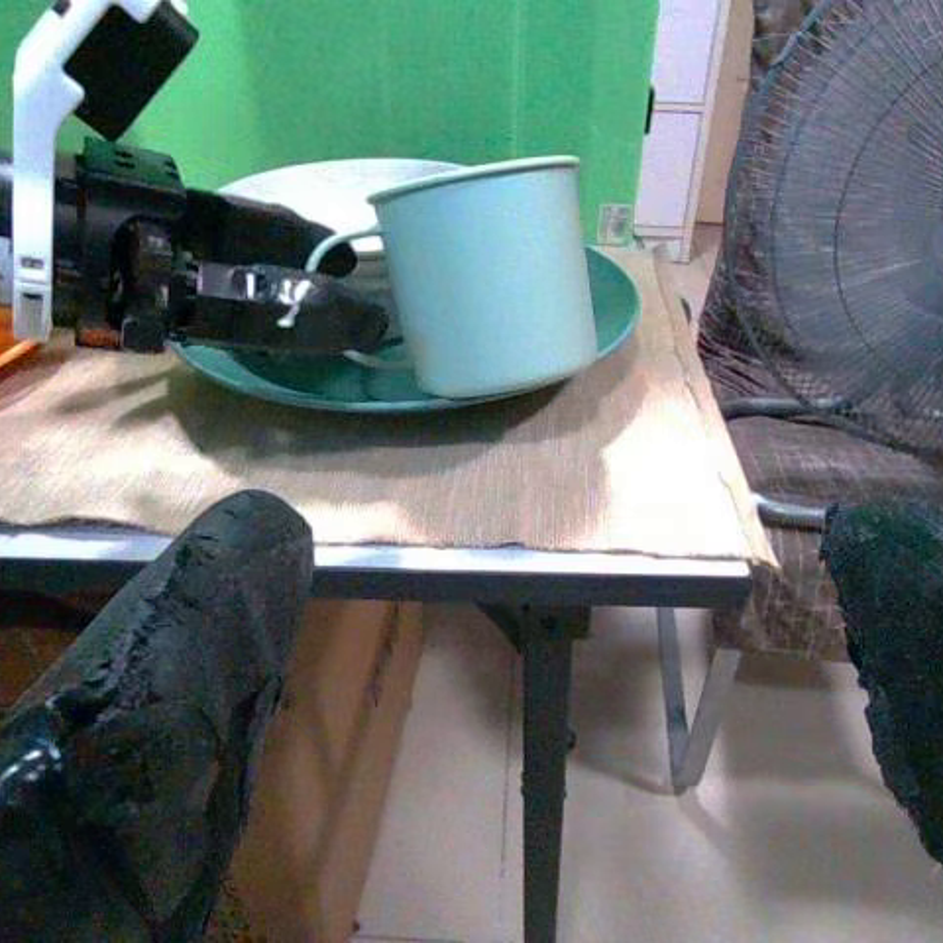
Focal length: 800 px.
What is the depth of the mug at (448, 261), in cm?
27.1
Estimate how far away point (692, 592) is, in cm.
28.2
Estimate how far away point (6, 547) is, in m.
0.278
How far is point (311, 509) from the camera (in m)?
0.296
